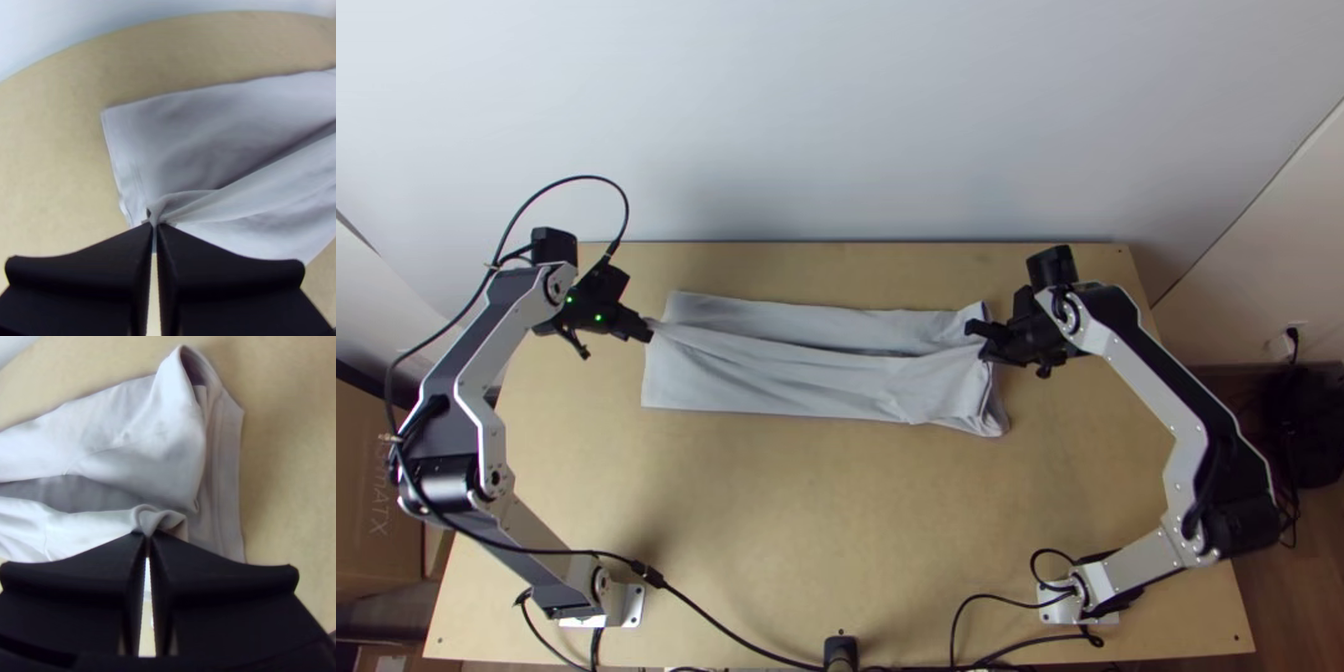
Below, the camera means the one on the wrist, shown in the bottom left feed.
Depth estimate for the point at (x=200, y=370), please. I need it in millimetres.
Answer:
169 mm
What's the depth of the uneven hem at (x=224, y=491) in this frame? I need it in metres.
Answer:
0.180 m
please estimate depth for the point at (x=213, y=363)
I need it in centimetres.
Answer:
17.5 cm
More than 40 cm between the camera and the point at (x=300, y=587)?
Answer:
no
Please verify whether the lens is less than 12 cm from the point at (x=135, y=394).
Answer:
no
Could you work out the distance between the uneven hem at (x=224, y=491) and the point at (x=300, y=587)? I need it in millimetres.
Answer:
133 mm
